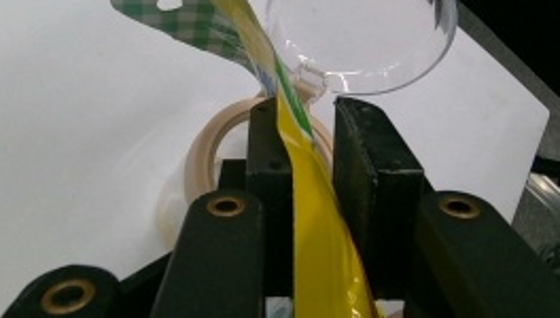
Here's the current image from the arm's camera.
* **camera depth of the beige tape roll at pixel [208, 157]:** 205 millimetres
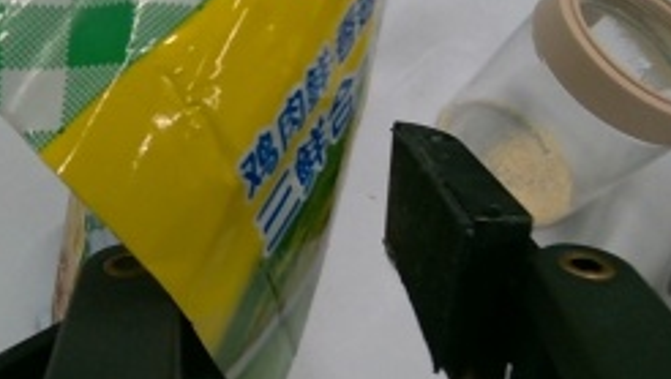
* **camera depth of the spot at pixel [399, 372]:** 235 millimetres
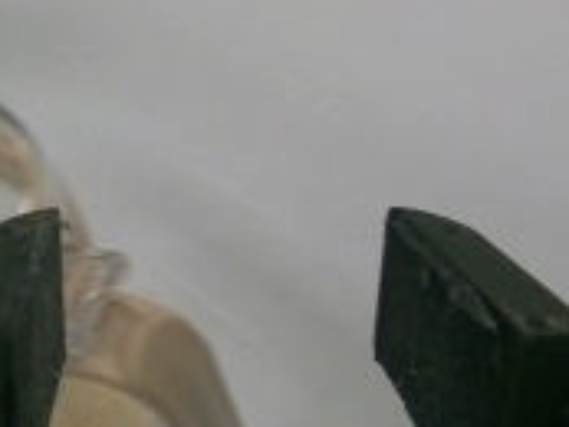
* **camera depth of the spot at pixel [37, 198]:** 152 millimetres
